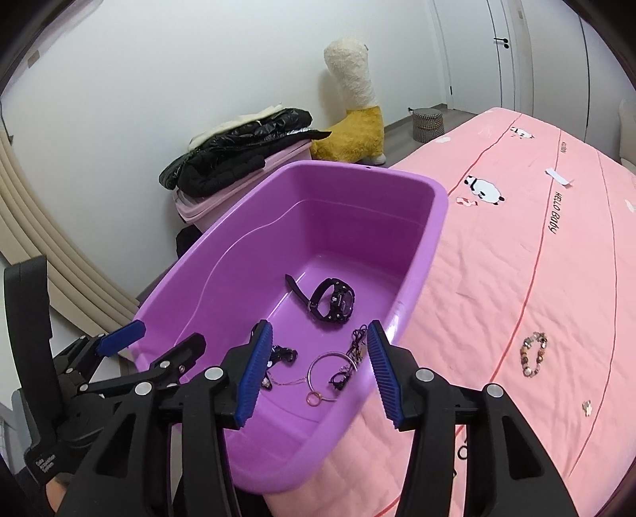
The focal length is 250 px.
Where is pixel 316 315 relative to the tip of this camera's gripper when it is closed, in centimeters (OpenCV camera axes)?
(-0.6, 3.2, 24.7)

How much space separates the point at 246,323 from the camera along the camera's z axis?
377 millimetres

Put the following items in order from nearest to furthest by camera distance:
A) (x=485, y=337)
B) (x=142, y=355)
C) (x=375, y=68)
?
(x=142, y=355), (x=485, y=337), (x=375, y=68)

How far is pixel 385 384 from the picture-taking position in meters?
0.09

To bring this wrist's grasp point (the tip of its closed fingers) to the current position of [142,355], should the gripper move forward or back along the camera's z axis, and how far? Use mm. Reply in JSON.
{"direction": "forward", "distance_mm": 60}

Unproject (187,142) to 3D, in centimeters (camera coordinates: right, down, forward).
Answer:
(-73.7, -71.7, 107.2)

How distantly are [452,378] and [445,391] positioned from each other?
0.884 ft

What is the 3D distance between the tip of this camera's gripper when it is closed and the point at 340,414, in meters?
0.05

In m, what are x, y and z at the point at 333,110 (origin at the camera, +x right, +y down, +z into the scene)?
(0.104, -1.194, 1.528)

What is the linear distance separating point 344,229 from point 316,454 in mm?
335

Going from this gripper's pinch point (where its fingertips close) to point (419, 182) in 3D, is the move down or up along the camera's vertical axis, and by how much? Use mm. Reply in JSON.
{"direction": "up", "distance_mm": 144}

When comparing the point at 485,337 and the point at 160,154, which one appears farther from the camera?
the point at 160,154

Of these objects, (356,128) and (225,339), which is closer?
(225,339)

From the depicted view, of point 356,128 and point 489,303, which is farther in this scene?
point 356,128

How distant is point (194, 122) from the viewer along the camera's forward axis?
40.74 inches

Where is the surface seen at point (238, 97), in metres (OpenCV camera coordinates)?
(-0.472, -1.012, 1.102)

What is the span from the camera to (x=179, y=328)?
27.3 cm

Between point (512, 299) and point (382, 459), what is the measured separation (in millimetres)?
317

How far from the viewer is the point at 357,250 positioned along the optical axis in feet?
1.35

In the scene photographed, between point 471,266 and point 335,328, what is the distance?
0.856ft

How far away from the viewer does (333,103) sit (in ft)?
4.88

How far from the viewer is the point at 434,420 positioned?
0.06 m

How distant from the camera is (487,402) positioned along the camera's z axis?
64 mm

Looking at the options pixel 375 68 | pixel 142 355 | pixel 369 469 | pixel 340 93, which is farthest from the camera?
pixel 375 68

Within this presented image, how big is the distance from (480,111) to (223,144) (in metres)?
2.76

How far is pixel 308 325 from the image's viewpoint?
38.4cm

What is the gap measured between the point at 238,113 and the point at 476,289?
1460mm
